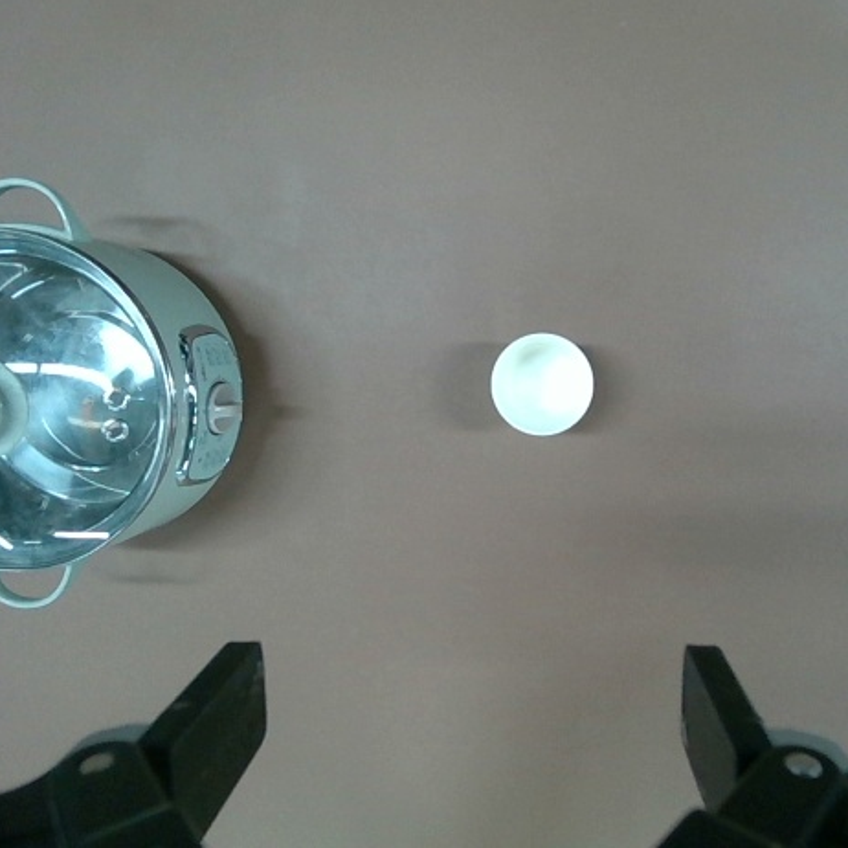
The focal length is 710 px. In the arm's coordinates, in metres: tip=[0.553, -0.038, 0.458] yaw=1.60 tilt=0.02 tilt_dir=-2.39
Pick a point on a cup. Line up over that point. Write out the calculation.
Cup: pixel (542, 379)
Spot straight below the gripper: (515, 449)
Gap right in the image ≈ 0.023 m
Gap up in the image ≈ 0.063 m
Image right, in the arm's axes = (cos(yaw), sin(yaw)) = (cos(1.60), sin(1.60)) = (-0.029, 1.000)
Image up, in the arm's axes = (-sin(yaw), cos(yaw)) = (-1.000, -0.029)
Move = gap right × image right + gap up × image up = 0.023 × (-0.029, 1.000) + 0.063 × (-1.000, -0.029) = (-0.064, 0.021) m
Goal = tip + move = (0.553, -0.038) + (-0.064, 0.021) = (0.489, -0.017) m
Distance to move = √((-0.064)² + 0.021²) = 0.067 m
Lined up to begin with (within 0.02 m)? 0.067 ≥ 0.02, so no
